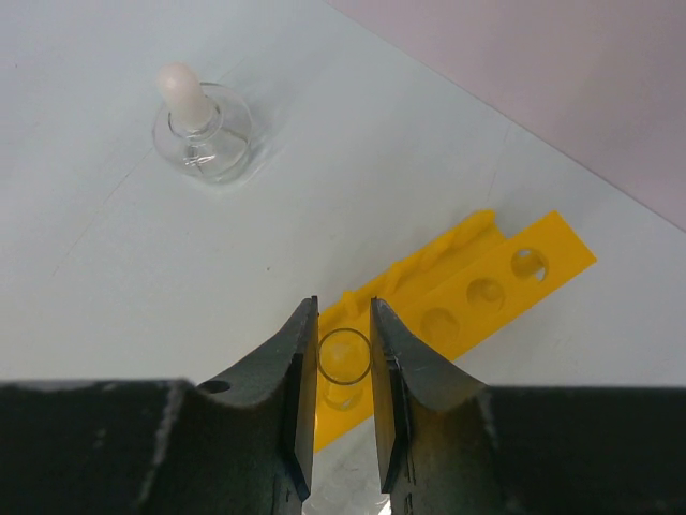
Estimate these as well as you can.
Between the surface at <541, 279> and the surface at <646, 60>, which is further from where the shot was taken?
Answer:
surface at <646, 60>
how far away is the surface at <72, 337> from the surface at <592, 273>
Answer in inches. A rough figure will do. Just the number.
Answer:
16
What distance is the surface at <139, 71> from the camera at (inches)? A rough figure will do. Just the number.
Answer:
16
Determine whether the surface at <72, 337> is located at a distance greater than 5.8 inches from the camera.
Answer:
yes
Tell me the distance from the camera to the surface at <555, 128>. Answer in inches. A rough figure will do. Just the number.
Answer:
14
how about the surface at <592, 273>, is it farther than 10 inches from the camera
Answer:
yes
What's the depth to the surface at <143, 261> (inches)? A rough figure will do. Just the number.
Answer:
14
